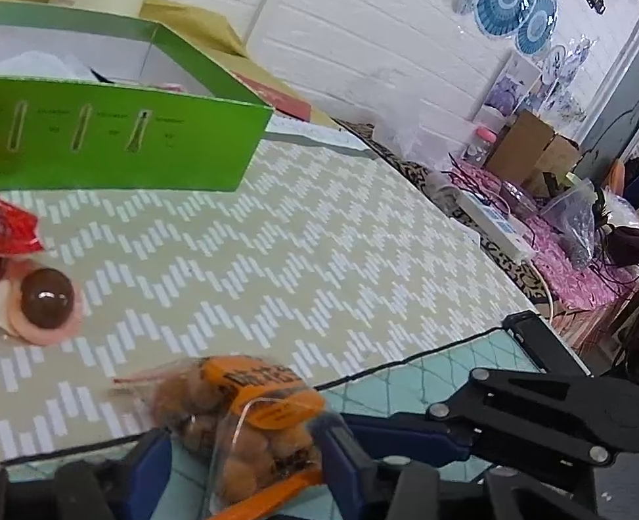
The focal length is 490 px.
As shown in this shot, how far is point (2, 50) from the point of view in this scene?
0.335 metres

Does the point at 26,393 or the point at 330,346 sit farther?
the point at 330,346

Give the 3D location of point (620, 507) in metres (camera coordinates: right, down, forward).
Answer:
(0.101, 0.075, 0.122)

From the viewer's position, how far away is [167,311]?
0.728 ft

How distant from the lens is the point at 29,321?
169 mm

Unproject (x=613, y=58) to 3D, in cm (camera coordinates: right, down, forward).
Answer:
(133.5, -93.2, 178.0)

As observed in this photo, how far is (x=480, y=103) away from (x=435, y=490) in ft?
4.978

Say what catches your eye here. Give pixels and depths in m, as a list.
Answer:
- round chocolate [47,296]: 0.176 m
- green box [31,125]: 0.217 m

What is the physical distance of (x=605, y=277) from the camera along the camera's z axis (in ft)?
4.540

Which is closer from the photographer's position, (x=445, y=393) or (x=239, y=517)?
(x=239, y=517)

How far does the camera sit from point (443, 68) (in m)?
1.218

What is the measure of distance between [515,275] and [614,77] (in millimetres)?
1744

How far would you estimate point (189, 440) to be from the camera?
0.160m

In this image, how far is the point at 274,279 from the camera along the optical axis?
0.942 feet

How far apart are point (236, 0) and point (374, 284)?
26.14 inches

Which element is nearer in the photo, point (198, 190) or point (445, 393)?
point (445, 393)

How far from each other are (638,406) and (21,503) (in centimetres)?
20.5

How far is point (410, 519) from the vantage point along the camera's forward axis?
7.4 cm
